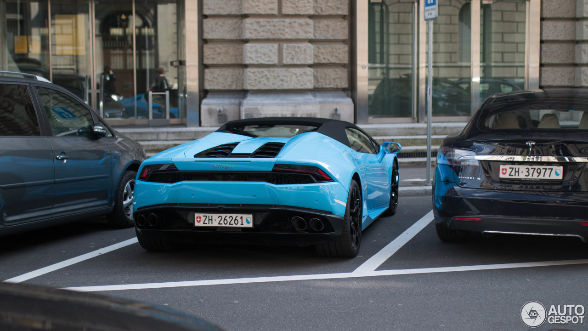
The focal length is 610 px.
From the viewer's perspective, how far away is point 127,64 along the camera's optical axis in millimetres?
13484

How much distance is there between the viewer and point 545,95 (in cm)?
549

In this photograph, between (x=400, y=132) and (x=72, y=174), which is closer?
(x=72, y=174)

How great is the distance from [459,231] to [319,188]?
1746mm

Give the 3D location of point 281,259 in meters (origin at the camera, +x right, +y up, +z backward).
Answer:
(-0.10, -0.78, -5.04)

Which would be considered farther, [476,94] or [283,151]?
[476,94]

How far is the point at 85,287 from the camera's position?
167 inches

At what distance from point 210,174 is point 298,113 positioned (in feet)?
25.5

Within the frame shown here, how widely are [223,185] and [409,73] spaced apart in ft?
33.4

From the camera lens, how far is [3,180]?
490 centimetres

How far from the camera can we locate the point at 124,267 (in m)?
4.82

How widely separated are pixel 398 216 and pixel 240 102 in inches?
240

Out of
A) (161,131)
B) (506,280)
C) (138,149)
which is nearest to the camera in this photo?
(506,280)

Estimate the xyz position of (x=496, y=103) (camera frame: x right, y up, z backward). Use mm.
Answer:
(1813, 552, -5473)

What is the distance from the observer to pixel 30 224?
17.1 feet

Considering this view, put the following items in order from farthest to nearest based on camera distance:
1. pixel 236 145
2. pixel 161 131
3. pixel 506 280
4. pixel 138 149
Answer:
pixel 161 131 → pixel 138 149 → pixel 236 145 → pixel 506 280

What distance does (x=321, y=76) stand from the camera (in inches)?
510

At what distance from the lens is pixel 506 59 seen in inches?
566

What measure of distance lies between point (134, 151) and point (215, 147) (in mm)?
2089

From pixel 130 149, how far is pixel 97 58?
24.4ft

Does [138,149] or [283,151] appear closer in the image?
[283,151]

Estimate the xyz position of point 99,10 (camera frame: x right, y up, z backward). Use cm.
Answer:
(-422, 336, -1331)

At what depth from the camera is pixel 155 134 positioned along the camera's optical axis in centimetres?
1209
